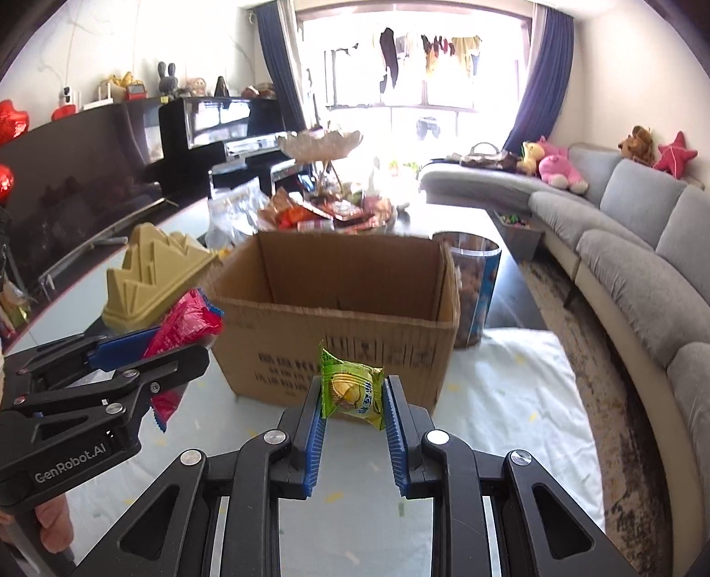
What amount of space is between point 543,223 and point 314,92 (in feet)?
11.395

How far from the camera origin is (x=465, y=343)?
1.167 ft

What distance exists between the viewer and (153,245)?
322 mm

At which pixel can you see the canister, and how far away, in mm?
(475, 295), 323 mm

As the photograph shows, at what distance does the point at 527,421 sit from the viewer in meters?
0.251

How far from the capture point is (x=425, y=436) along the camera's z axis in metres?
0.070

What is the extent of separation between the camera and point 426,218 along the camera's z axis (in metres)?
0.848

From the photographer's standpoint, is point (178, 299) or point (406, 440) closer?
point (406, 440)

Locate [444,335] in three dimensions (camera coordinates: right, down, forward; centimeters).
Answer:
(6.0, 3.1, 18.1)

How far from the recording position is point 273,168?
1851 millimetres

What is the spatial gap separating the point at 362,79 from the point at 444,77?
122.6 cm

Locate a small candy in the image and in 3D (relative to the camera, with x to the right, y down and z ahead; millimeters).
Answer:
(351, 391), at (-1, 38, 100)

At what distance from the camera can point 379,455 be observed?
240 millimetres

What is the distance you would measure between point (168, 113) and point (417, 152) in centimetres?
328.1

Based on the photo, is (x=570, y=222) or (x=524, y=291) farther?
(x=570, y=222)

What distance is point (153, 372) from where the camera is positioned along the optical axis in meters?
0.096

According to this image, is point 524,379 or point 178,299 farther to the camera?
point 178,299

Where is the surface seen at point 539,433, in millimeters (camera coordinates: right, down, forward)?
(207, 157, 235)

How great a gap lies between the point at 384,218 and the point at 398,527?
0.513 meters
